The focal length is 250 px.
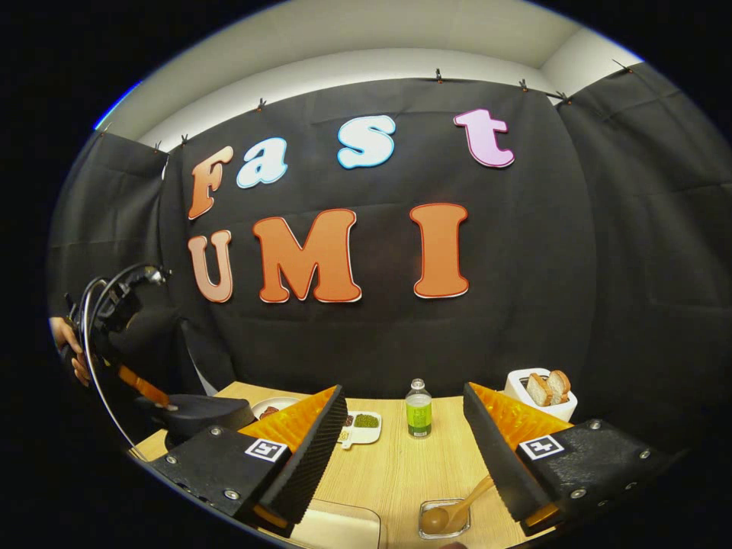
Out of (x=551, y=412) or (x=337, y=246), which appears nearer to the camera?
(x=551, y=412)

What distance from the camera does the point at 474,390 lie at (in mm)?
120

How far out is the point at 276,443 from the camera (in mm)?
71

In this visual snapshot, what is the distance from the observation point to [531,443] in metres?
0.052

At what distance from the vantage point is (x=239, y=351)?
0.814m

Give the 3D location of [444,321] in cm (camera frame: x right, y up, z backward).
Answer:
(22.4, -15.5, -66.7)

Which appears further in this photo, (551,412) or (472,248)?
(472,248)

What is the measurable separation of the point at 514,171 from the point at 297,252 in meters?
0.729

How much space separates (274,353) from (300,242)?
445mm

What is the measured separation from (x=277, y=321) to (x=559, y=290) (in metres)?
0.921

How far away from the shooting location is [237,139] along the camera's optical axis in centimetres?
71.2

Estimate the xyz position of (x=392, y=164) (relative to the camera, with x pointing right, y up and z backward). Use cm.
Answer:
(6.7, 36.9, -64.7)

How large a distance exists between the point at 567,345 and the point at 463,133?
34.68 inches

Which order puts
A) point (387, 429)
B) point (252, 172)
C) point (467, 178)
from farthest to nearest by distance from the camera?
point (252, 172) > point (467, 178) > point (387, 429)

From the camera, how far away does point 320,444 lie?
3.43 inches

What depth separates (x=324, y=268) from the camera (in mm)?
707

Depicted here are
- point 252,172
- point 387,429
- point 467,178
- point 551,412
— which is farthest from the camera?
point 252,172

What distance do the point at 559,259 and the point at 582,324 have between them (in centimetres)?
28.2

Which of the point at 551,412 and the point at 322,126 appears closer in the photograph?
the point at 551,412

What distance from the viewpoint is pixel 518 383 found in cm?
41.0

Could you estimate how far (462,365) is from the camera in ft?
2.170

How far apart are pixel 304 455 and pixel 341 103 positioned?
97.1cm

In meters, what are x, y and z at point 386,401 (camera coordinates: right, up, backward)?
(0.052, -0.446, -0.660)
